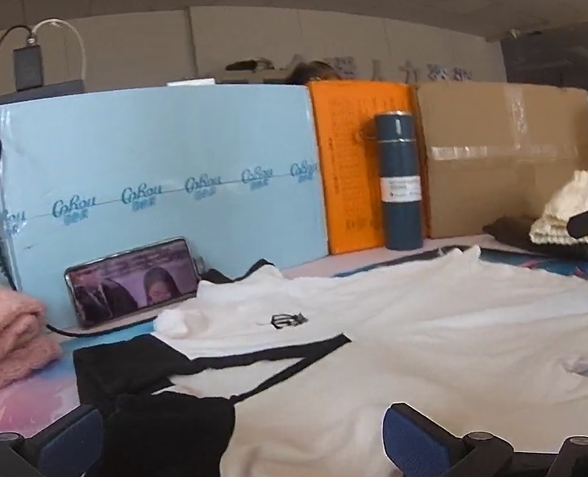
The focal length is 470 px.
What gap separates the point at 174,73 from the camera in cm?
425.4

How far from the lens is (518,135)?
81.9 centimetres

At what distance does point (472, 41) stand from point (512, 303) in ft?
21.64

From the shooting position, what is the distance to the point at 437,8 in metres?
4.84

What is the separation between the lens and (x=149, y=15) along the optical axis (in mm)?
4091

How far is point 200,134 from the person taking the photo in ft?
2.03

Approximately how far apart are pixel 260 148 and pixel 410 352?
435 mm

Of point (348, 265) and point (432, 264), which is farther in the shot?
point (348, 265)

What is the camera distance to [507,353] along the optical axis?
0.30m

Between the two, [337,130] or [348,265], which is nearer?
[348,265]

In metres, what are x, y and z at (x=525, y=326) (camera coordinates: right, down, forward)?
(0.194, 0.067, 0.350)

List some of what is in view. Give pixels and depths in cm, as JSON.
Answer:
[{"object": "phone", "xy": [131, 282], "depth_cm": 54.3}, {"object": "white T-shirt", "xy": [418, 341], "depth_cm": 34.7}]

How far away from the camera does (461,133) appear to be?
807 millimetres

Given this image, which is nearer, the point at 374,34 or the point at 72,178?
the point at 72,178

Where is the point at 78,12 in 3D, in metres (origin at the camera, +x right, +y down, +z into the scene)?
(-1.928, -2.200, 3.670)

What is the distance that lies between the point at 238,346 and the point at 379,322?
12.2 centimetres

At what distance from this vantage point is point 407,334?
1.192 feet

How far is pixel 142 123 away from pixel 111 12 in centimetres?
422.1
